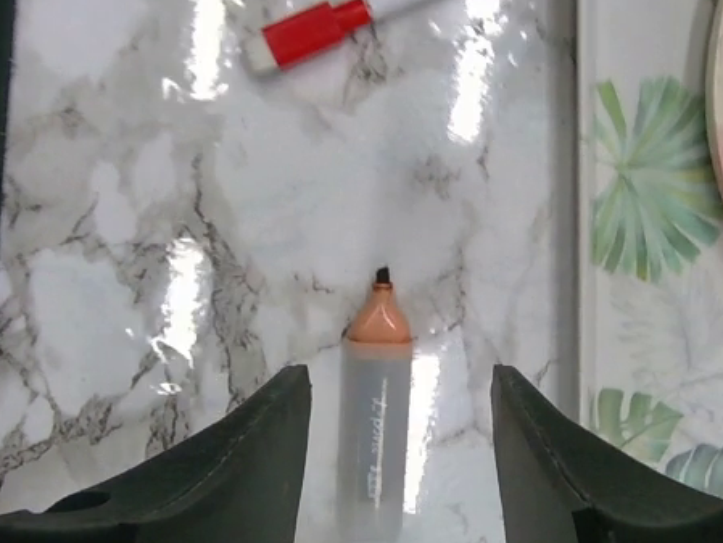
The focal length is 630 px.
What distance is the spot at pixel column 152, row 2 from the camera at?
That's 213 mm.
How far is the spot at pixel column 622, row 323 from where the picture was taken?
About 224 mm.
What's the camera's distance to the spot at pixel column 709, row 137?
I'd say 206 mm.
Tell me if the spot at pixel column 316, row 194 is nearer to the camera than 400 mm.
Yes.
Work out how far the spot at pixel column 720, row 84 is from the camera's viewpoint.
203 mm, roughly.
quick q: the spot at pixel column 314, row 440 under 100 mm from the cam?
No.
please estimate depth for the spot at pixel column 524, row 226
Depth: 225 mm.
